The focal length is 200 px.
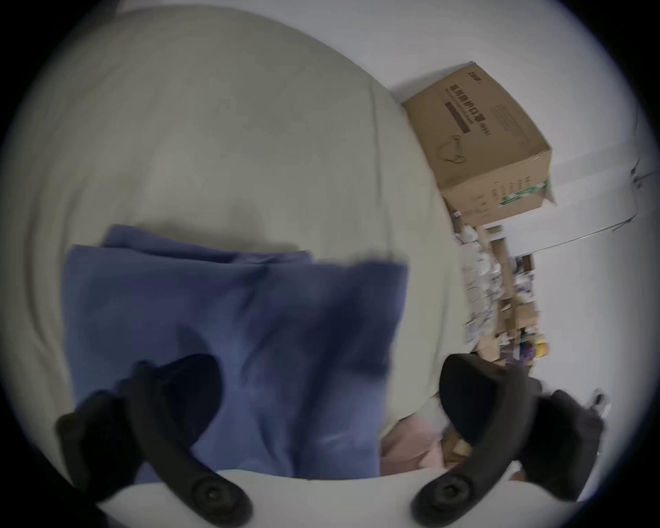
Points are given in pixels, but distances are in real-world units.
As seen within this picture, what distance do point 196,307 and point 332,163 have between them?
21.8cm

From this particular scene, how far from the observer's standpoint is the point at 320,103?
24.2cm

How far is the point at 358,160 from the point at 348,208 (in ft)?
0.34

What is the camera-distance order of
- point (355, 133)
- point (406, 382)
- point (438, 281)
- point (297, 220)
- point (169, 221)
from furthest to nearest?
point (438, 281) > point (355, 133) > point (406, 382) > point (297, 220) > point (169, 221)

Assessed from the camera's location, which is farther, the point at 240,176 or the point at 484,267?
the point at 484,267

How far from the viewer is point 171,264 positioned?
0.09 metres

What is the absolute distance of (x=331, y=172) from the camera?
8.74 inches

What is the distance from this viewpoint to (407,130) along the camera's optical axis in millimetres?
580

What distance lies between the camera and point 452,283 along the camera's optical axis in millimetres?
505

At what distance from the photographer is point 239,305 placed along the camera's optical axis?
4.24 inches

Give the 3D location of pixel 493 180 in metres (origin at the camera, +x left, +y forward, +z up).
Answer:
(-0.583, 0.497, 0.301)

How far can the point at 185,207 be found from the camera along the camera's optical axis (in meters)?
0.11

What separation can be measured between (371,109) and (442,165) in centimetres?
39.6

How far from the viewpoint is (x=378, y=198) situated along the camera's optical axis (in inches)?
11.19

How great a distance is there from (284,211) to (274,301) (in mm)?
87

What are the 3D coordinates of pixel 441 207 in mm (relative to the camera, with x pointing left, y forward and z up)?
(-392, 598, 201)

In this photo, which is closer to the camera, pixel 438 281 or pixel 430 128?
pixel 438 281

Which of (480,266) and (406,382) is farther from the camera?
(480,266)

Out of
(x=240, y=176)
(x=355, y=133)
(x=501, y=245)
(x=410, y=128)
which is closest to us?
(x=240, y=176)

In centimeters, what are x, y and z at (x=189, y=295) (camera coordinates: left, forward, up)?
(8.0, 9.1, -1.7)

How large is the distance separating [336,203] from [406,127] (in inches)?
24.90

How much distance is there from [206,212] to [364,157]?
25.7cm

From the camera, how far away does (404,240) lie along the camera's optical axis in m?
0.32
